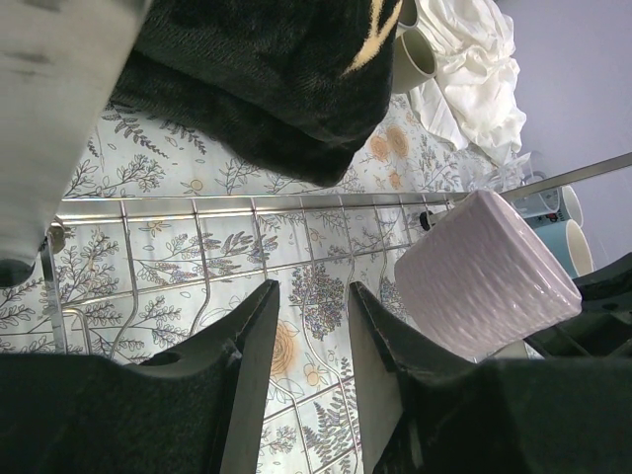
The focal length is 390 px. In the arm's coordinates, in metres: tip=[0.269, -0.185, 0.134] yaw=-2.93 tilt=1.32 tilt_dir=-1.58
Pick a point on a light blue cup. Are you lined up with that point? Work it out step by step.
Light blue cup: pixel (565, 239)
Going straight down, the gripper lands at: (181, 326)
Gap right in the picture ≈ 0.393 m
Gap up in the picture ≈ 0.125 m
Picture right, in the arm's axes = (cos(yaw), sin(yaw)) = (cos(-2.93), sin(-2.93)) = (-0.978, -0.210)
Picture up, in the arm's axes = (-sin(yaw), cos(yaw)) = (0.210, -0.978)
Move = gap right × picture right + gap up × picture up = 0.393 × (-0.978, -0.210) + 0.125 × (0.210, -0.978) = (-0.358, -0.205) m
Goal = tip + move = (0.269, -0.185) + (-0.358, -0.205) = (-0.089, -0.390) m
Distance to move = √((-0.358)² + (-0.205)²) = 0.413 m
Lined up (within 0.02 m)? 0.413 ≥ 0.02, so no
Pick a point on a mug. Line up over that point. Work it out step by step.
Mug: pixel (413, 56)
Going straight down, the gripper lands at: (181, 326)
Gap right in the picture ≈ 0.212 m
Gap up in the picture ≈ 0.326 m
Picture right, in the arm's axes = (cos(yaw), sin(yaw)) = (cos(-2.93), sin(-2.93)) = (-0.978, -0.210)
Picture up, in the arm's axes = (-sin(yaw), cos(yaw)) = (0.210, -0.978)
Move = gap right × picture right + gap up × picture up = 0.212 × (-0.978, -0.210) + 0.326 × (0.210, -0.978) = (-0.139, -0.363) m
Goal = tip + move = (0.269, -0.185) + (-0.139, -0.363) = (0.130, -0.548) m
Distance to move = √((-0.139)² + (-0.363)²) = 0.389 m
Lined up already (within 0.02 m)? 0.389 ≥ 0.02, so no
